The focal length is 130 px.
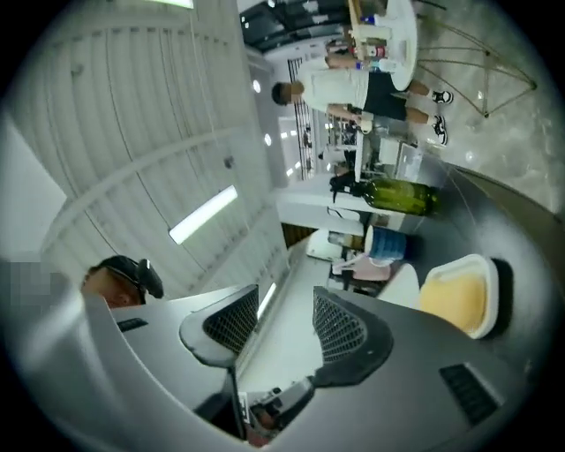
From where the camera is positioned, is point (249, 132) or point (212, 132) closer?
point (212, 132)

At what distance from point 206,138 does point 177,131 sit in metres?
0.39

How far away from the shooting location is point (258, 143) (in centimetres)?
235.6

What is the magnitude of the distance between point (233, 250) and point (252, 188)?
53.53 inches

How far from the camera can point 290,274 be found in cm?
480.4

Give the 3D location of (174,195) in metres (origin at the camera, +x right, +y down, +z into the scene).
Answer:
(-1.404, -0.314, 1.415)

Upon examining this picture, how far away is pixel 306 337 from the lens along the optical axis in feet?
10.68

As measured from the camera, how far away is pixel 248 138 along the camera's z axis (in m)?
2.32

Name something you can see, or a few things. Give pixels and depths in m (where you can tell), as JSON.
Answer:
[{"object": "green bottle", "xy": [400, 196], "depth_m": 0.182}, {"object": "soap", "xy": [455, 297]}]

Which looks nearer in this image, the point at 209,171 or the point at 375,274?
the point at 375,274

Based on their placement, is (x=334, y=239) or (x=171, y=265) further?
(x=334, y=239)

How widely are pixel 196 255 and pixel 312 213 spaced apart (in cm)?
270.1

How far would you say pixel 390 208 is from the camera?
0.20 meters

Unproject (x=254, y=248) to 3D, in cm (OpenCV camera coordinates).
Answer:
(-72.0, 70.3, 320.1)

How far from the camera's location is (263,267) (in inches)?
145.59

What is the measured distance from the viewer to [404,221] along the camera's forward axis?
265mm

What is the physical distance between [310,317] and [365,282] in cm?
450.6

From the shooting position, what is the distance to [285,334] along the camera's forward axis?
3432 millimetres
